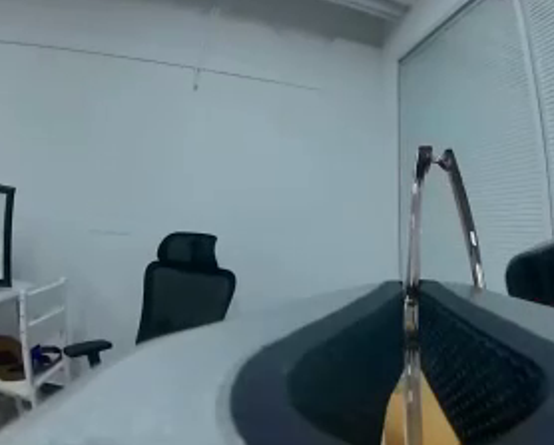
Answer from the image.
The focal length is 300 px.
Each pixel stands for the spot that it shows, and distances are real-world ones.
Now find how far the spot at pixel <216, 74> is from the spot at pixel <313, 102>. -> 0.69 m.
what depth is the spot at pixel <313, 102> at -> 2.00 m.
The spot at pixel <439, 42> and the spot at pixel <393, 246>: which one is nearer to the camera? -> The spot at pixel <439, 42>.
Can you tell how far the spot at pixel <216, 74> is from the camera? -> 1.94 m.
